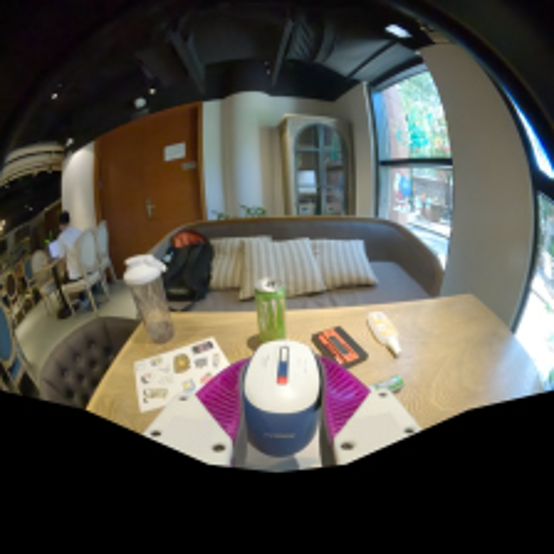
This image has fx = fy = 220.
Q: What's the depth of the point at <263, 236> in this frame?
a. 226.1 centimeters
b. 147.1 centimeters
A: b
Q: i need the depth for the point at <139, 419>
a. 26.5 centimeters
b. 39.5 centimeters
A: a
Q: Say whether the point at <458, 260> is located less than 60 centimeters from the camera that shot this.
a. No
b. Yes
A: a
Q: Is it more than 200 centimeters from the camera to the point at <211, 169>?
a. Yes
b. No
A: a
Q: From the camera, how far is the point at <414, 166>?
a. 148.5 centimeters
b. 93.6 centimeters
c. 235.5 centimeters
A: a
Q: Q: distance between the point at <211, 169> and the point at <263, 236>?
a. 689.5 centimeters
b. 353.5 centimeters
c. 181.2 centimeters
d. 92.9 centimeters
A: c
